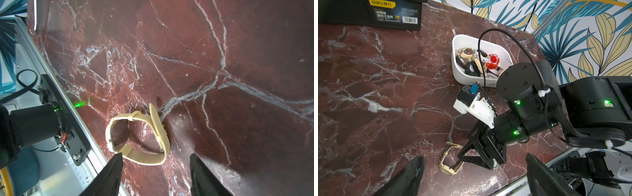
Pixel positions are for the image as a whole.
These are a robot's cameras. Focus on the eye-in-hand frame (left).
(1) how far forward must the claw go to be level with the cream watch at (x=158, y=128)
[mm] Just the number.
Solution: 19
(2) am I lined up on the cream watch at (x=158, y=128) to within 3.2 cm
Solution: Yes.
